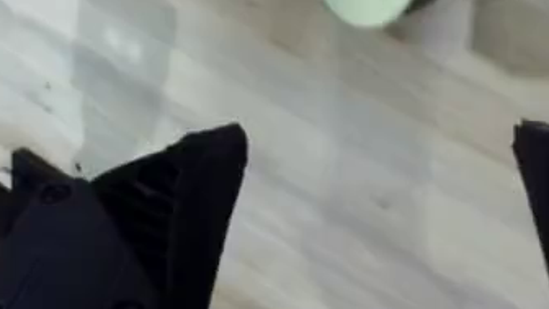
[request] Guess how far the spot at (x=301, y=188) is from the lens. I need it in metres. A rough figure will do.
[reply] 0.48 metres
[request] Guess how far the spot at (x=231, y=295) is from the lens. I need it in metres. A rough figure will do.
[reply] 0.58 metres
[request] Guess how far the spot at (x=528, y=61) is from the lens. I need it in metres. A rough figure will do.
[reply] 0.33 metres
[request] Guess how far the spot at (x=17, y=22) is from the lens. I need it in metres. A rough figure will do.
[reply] 0.60 metres
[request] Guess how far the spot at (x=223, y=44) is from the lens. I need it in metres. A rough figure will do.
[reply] 0.47 metres
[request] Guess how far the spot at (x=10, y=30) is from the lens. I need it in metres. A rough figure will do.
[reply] 0.61 metres
